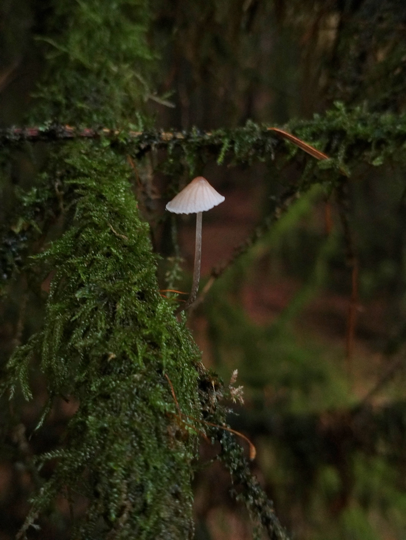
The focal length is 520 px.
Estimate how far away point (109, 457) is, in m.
0.087
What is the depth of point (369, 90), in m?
0.157
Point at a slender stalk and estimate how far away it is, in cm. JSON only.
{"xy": [195, 267], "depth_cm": 12.6}
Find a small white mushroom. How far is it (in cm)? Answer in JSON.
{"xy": [196, 205], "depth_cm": 11.8}
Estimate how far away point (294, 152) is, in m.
0.130
